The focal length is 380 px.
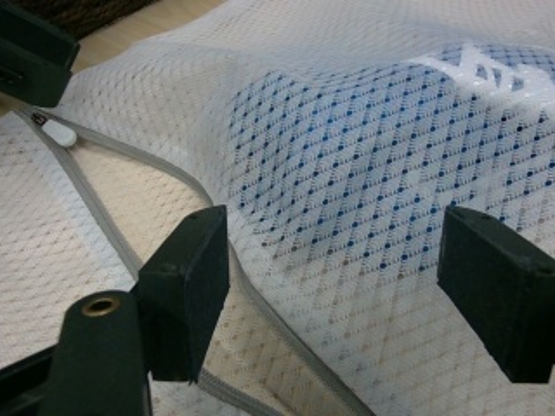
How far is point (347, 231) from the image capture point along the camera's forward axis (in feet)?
0.510

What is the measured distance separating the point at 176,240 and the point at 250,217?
0.292ft

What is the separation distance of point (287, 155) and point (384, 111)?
0.044 meters

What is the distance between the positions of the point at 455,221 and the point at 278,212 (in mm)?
87

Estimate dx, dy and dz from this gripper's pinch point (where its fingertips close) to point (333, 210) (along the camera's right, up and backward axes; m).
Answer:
(0.008, 0.007, -0.044)

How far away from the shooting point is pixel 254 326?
150 mm

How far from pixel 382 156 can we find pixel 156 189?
0.113 metres

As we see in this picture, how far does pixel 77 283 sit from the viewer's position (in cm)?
16.8

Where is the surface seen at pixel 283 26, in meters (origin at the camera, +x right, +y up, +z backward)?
(0.005, 0.128, -0.266)

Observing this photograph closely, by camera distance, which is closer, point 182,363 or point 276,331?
point 182,363

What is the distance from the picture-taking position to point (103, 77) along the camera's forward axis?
8.89 inches

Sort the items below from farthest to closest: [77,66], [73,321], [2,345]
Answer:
[77,66], [2,345], [73,321]

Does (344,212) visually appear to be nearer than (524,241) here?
No

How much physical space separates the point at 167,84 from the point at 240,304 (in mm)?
127

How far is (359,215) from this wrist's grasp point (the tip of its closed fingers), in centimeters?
4.6

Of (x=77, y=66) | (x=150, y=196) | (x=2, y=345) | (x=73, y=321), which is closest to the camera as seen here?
(x=73, y=321)

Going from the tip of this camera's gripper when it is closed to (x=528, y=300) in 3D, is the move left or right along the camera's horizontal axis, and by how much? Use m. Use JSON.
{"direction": "right", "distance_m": 0.029}

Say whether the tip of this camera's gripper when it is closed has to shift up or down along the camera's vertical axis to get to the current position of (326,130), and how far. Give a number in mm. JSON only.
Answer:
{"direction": "up", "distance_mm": 40}

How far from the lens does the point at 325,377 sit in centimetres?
13.8

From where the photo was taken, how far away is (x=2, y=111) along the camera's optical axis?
9.45 inches

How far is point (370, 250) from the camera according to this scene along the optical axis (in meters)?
0.153

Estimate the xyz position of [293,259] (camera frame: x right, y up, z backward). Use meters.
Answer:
(0.007, -0.022, -0.161)

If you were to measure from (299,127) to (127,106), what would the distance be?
109 mm

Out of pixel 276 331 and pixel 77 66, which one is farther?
pixel 77 66

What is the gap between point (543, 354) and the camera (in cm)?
6.6

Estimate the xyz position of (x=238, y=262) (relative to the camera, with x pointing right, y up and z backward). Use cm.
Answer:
(-1.7, -2.4, -16.6)

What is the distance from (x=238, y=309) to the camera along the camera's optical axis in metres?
0.155
